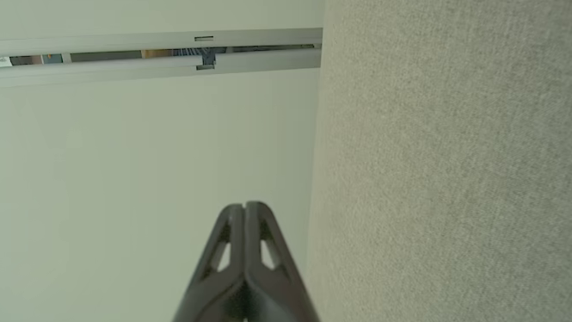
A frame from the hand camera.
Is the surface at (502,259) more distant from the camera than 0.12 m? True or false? true
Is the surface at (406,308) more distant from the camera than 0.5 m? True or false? false
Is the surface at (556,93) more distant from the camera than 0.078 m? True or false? true
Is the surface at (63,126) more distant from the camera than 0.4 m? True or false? true
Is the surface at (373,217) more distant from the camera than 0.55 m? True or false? false
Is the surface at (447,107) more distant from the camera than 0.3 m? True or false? false
